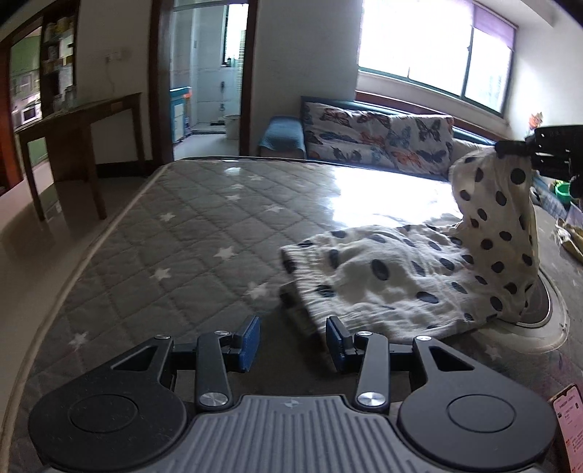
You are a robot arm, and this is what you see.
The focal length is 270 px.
Estimate the true distance between the wooden side table seen at <77, 146> and the grey star-quilted table cover seen at <190, 233>. In metres, please. Straight line: 2.6 meters.
Estimate the true distance between the surface at <288, 254> and the surface at <418, 128>. In metres, please. Straight line: 1.9 meters.
Estimate the true distance between the surface at <159, 130> and the surface at <388, 65>. In metres, please. Straight line: 2.3 meters.
Estimate the true distance between the surface at <361, 100> and the surface at <230, 131>. In metres, please. Straight line: 1.8 meters.
Depth reading at the wooden side table seen at <77, 146>? In metres, please. About 1.8 meters.
Range to the grey star-quilted table cover seen at <190, 233>? In metres, please. Its depth is about 0.3 meters.
Is it the surface at <418, 128> or the surface at <97, 273> that's farther from the camera? The more distant is the surface at <418, 128>.
i need the depth for the surface at <159, 130>
In metres, please. Around 1.9 meters.
